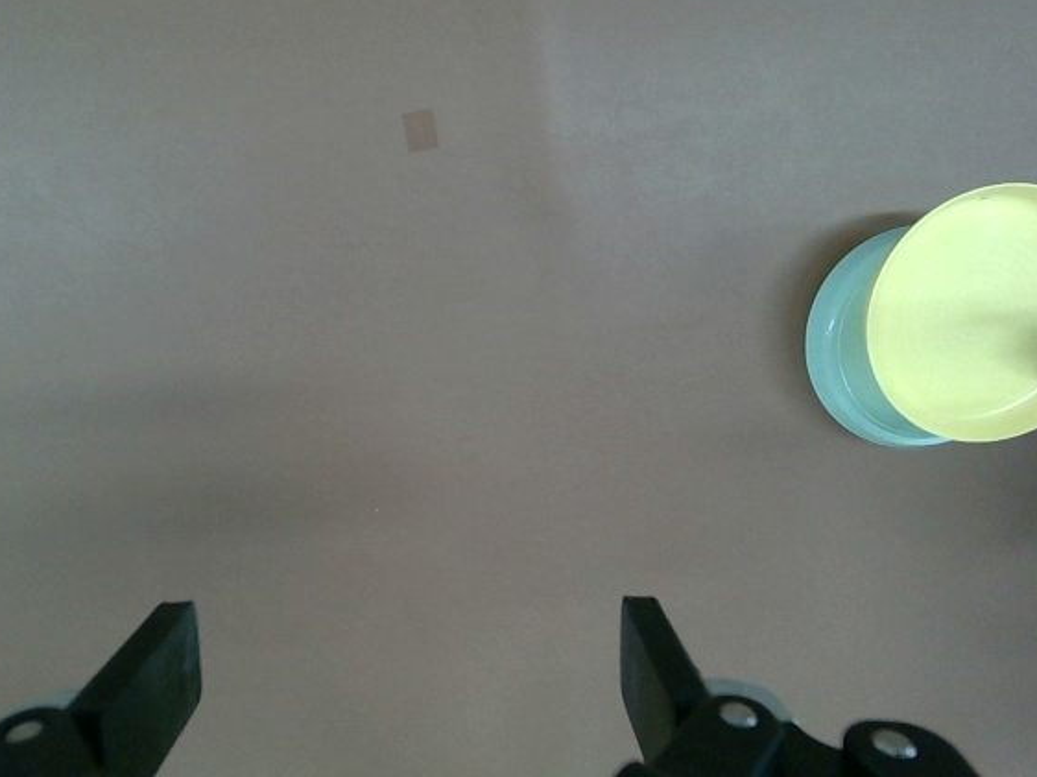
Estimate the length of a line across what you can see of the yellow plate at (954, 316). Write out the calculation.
Real span ≈ 16.8 cm
Opposite edges: (954, 200), (954, 438)
Apparent span = 438 - 200 = 238 px
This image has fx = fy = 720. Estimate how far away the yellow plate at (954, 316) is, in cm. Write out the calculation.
Depth = focal length × real span / apparent span = 720 × 16.8 / 238 = 50.8 cm
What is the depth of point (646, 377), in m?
0.57
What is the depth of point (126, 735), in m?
0.12
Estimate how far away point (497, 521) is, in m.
0.59
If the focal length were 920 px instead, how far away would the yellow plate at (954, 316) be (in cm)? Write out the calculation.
Depth = focal length × real span / apparent span = 920 × 16.8 / 238 = 64.9 cm
